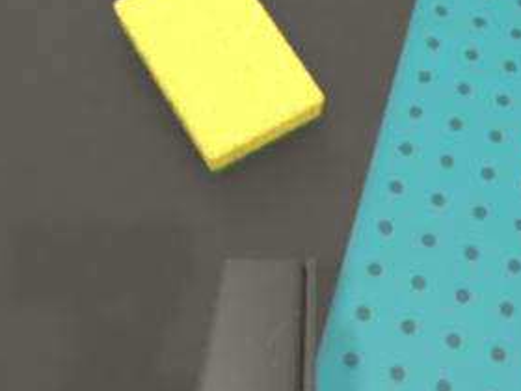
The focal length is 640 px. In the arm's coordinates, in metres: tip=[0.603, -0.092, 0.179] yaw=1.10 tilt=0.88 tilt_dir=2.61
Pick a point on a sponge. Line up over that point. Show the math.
Sponge: at (220, 62)
Where the gripper would land if lowered vertically: (325, 380)
Error right in the image: about -0.063 m
Error up in the image: about 0.166 m
Image right, in the arm's axes = (cos(yaw), sin(yaw)) = (cos(1.10), sin(1.10)) = (0.454, 0.891)
Image up, in the arm's axes = (-sin(yaw), cos(yaw)) = (-0.891, 0.454)
Move = error right * image right + error up * image up = -0.063 * (0.454, 0.891) + 0.166 * (-0.891, 0.454) = (-0.177, 0.019) m
New position = tip + move = (0.603, -0.092) + (-0.177, 0.019) = (0.426, -0.073) m
Distance to move = sqrt((-0.177)^2 + 0.019^2) = 0.178 m
Lined up before moving (within 0.02 m)? 0.178 >= 0.02, so no
